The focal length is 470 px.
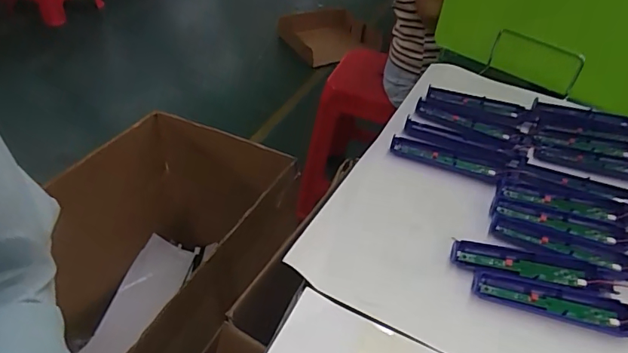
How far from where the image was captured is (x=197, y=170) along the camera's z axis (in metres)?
1.198

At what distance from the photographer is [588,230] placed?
0.563 metres

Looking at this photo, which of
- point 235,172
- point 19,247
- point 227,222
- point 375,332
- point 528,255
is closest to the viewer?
point 19,247

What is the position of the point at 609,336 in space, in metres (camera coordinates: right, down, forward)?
(0.291, 0.157, 0.452)

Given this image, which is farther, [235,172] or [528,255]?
[235,172]

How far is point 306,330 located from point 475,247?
210 mm

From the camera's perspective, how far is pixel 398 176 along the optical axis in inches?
24.86

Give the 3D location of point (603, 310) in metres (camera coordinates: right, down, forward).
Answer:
(0.295, 0.136, 0.469)

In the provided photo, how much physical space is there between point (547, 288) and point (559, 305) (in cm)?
2.1

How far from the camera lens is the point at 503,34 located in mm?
854

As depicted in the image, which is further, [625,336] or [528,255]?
[528,255]

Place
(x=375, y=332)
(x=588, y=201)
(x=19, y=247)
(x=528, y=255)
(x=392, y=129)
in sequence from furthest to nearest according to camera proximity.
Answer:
1. (x=392, y=129)
2. (x=588, y=201)
3. (x=528, y=255)
4. (x=375, y=332)
5. (x=19, y=247)

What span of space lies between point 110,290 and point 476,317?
4.071 feet

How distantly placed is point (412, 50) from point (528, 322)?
93.8 centimetres

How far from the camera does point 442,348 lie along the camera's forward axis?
435mm

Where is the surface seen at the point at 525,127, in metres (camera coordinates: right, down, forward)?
(0.325, -0.075, 0.727)

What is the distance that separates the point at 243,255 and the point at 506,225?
1.520 feet

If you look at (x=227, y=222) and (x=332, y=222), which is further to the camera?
(x=227, y=222)

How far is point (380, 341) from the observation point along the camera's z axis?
1.463ft

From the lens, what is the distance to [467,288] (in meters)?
0.482

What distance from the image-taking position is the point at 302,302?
46.1cm

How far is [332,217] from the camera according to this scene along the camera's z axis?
545 millimetres

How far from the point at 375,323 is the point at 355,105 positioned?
38.95 inches
